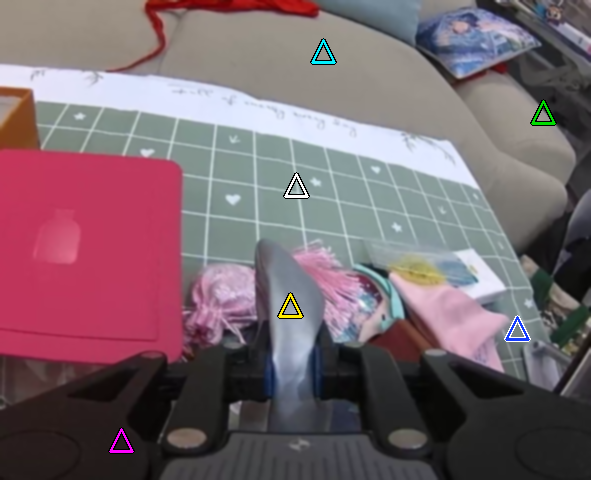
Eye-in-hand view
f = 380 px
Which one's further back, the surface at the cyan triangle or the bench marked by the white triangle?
the surface at the cyan triangle
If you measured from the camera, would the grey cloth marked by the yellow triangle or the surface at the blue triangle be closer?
the grey cloth marked by the yellow triangle
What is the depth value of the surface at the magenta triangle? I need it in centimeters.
~5.4 cm
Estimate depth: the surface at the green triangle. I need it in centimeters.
~85.3 cm
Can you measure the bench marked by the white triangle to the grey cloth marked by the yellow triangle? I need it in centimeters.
~28.5 cm
